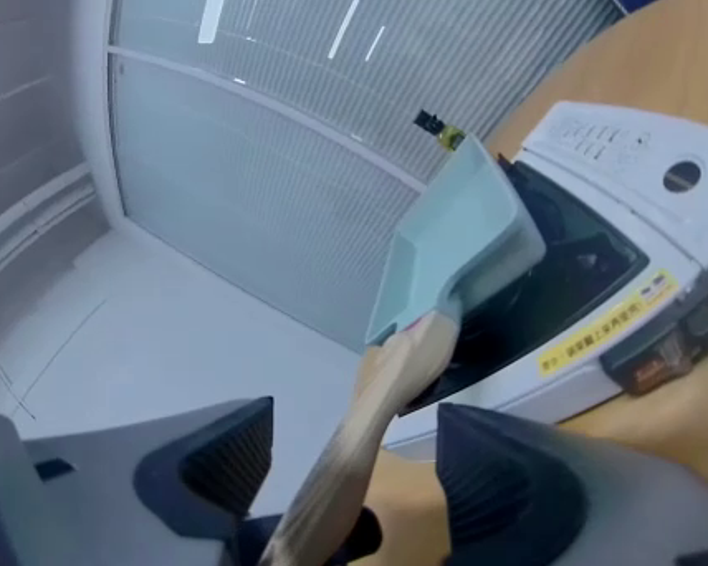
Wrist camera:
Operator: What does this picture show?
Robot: A gripper's two dark-tipped fingers are near a pale wooden handle attached to a light blue-green scoop-like tool, beside a white machine with a dark panel on a wooden surface.
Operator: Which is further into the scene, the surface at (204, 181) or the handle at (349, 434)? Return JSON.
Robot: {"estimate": "surface at (204, 181)"}
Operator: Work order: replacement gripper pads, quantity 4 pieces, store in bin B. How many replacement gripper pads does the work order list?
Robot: The work order lists 4 pieces.
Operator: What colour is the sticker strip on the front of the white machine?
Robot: Yellow
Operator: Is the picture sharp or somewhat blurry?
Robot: Somewhat blurry
